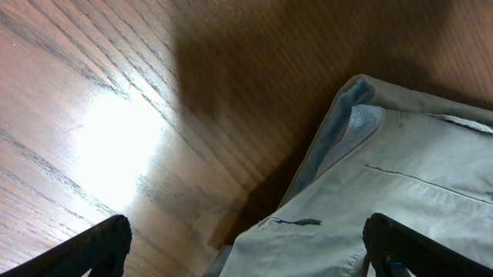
Does aligning the hand with the cloth seen at <411, 174> involve moving right?
(A) Yes (B) No
(A)
How far is it, along the gripper's heading, from the fingertips to the cloth seen at <411, 174>?
(A) 9.2 cm (B) 6.5 cm
(A)
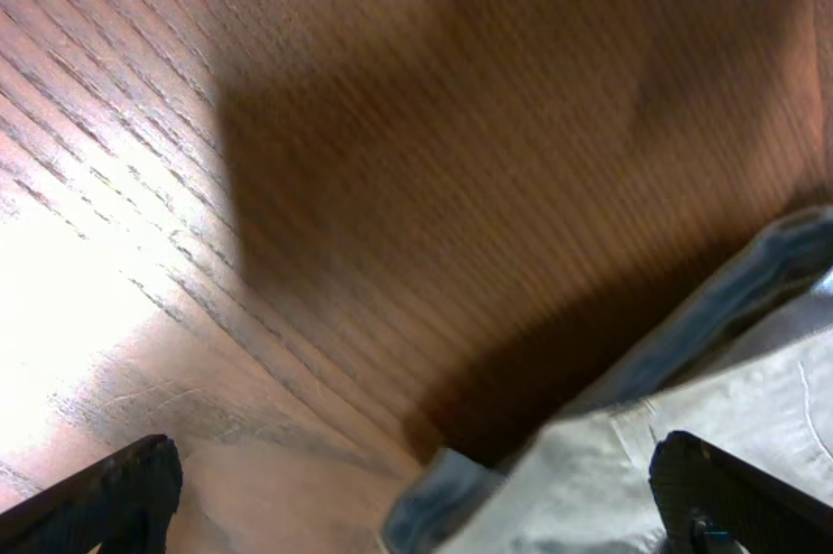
Does aligning the hand with the cloth seen at <776, 357> involve moving right?
(A) Yes (B) No
(A)
How far is it, along the gripper's heading, from the fingertips to the cloth seen at <776, 357>?
(A) 15.1 cm (B) 25.8 cm (C) 8.9 cm
(C)
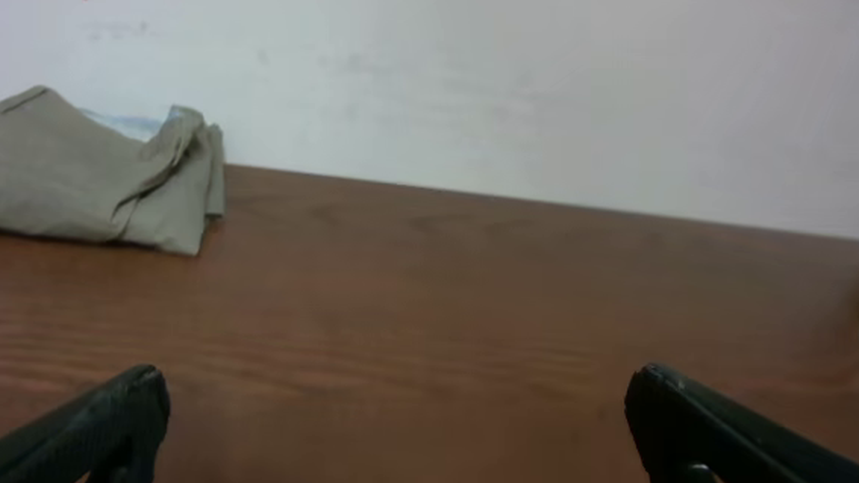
Does aligning the hand with the cloth seen at <28, 171> involve moving right?
(A) No (B) Yes
(A)
How far is it, along the gripper's heading, from the fingertips to the cloth seen at <28, 171>?
(A) 29.6 cm (B) 14.7 cm
(A)
